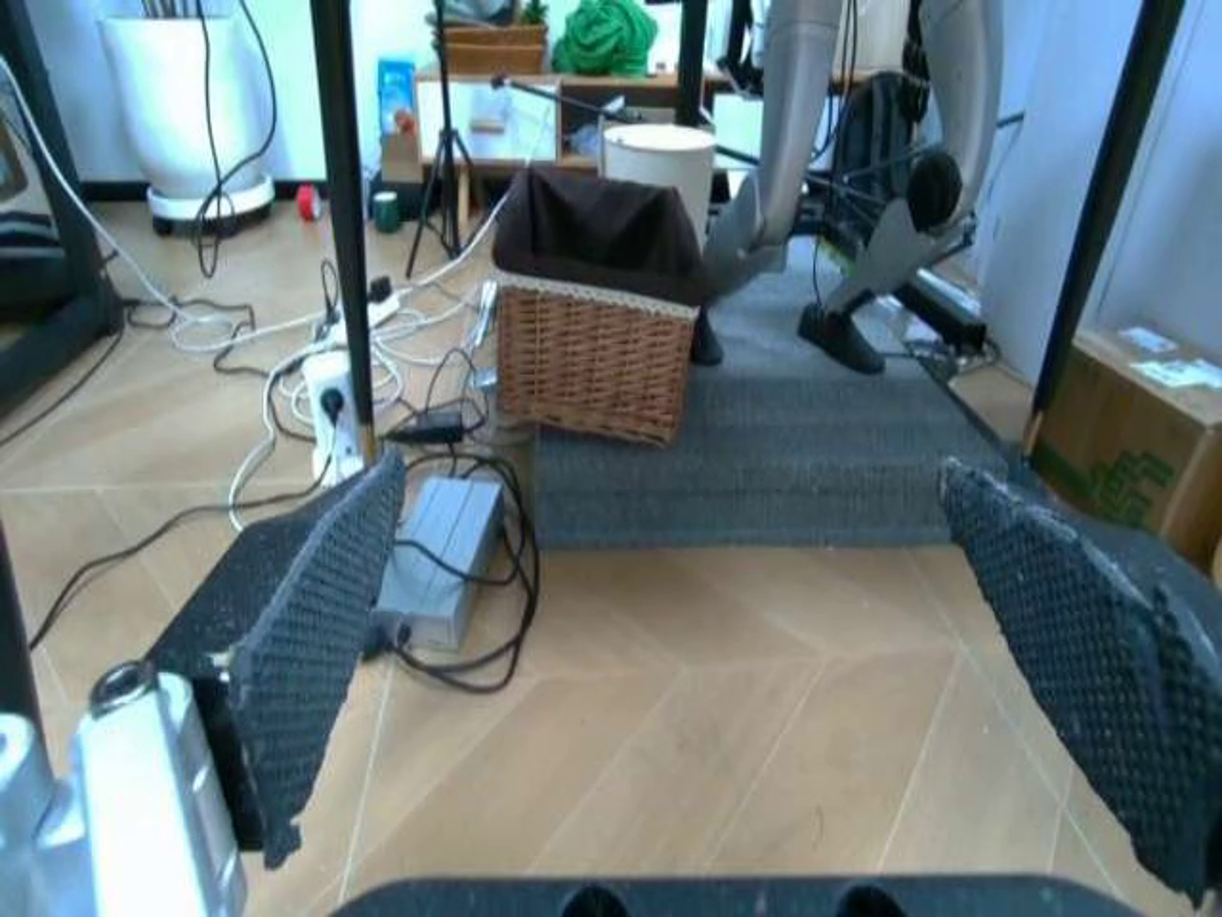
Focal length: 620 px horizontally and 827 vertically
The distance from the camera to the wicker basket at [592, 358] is 950 mm.
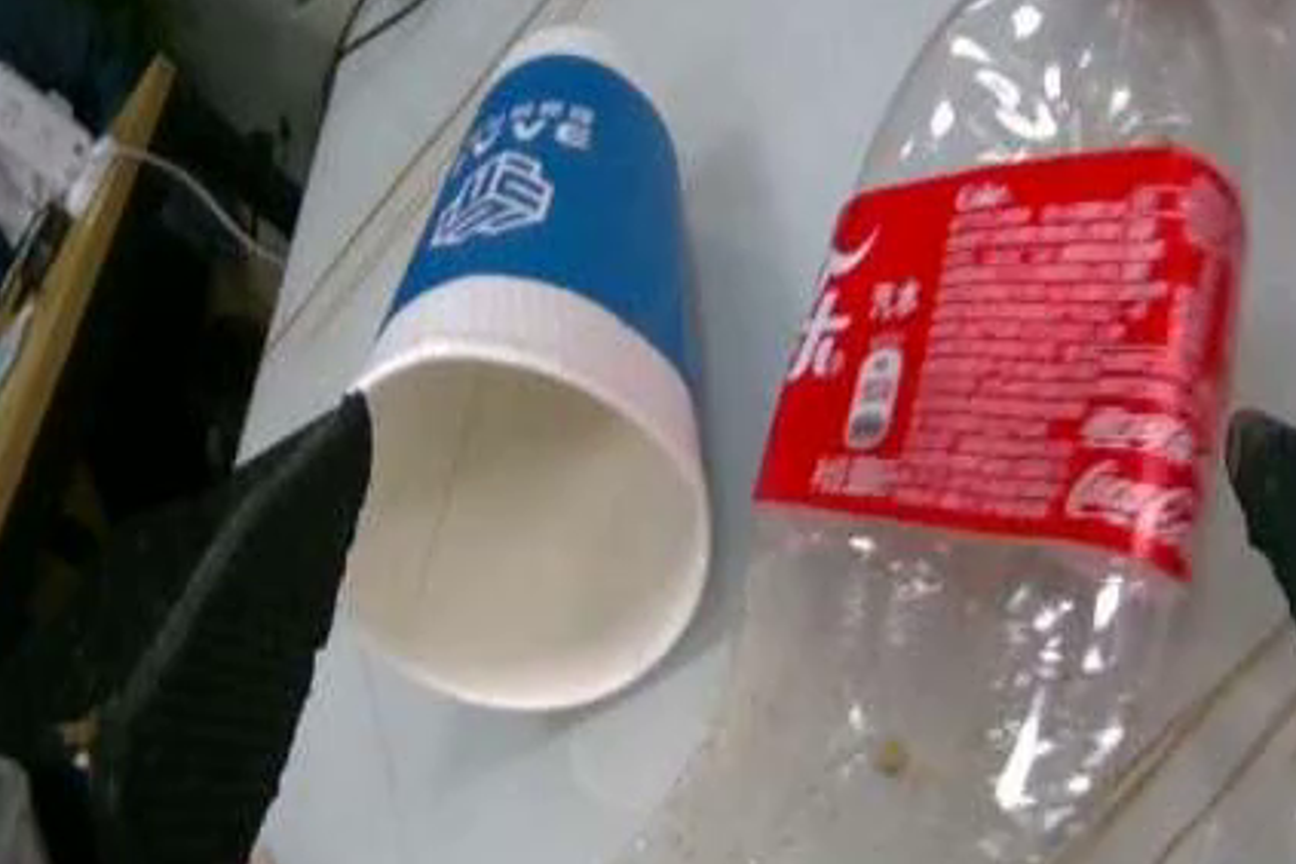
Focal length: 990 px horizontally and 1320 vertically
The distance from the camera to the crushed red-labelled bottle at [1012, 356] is 141 mm.
